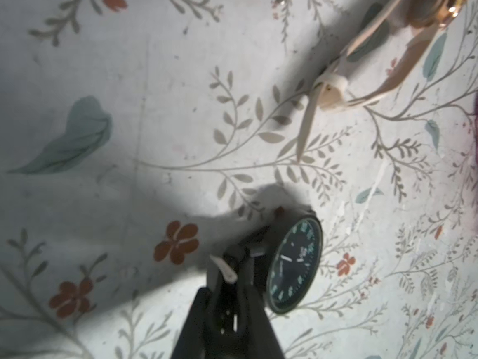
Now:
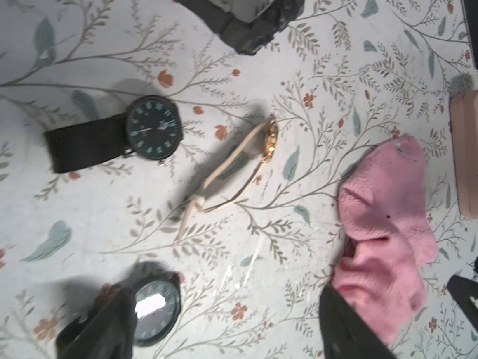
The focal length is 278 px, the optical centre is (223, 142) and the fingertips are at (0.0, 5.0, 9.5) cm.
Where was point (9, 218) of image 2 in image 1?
out of view
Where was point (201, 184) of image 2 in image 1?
[335, 59]
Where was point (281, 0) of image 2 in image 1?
out of view
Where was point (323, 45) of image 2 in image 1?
out of view
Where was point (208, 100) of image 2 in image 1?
out of view
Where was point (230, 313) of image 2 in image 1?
[335, 267]
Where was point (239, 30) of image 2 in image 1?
out of view
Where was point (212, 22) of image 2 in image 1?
out of view
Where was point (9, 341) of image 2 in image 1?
[3, 323]
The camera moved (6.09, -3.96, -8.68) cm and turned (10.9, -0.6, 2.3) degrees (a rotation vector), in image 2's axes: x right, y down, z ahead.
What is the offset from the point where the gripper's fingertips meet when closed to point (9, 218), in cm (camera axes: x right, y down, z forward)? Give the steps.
Match in image 1: out of view, so can't triangulate
Depth ≈ 15.6 cm
Right of the camera ≈ -12.1 cm
Down from the camera ≈ 4.0 cm
Offset = (right, down, depth) - fingertips = (-12.1, 4.0, 15.6) - (0.0, 5.0, 9.5) = (-12.1, -1.0, 6.1) cm
Would the fingertips close on that exact spot? no
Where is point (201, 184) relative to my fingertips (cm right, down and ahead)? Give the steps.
Match in image 1: (335, 59)
Lens distortion: small
With the camera's turn undone = (335, 59) rotated by (-10.9, 0.6, -2.3) degrees = (332, 110)
Shift in x = 332 - 201 = 131 px
Pixels from centre = 332 - 223 = 109 px
Depth = (focal length · move right - pixels from centre · move ahead) / shift = (278 · 6.09 - 109 · (-8.68)) / 131 = (1693.02 - (-946.12)) / 131 = 2639.14 / 131 = 20.1 cm
Right of the camera ≈ -1.7 cm
Down from the camera ≈ 2.8 cm
Offset = (right, down, depth) - fingertips = (-1.7, 2.8, 20.1) - (0.0, 5.0, 9.5) = (-1.7, -2.2, 10.6) cm
Would the fingertips close on that exact spot? no
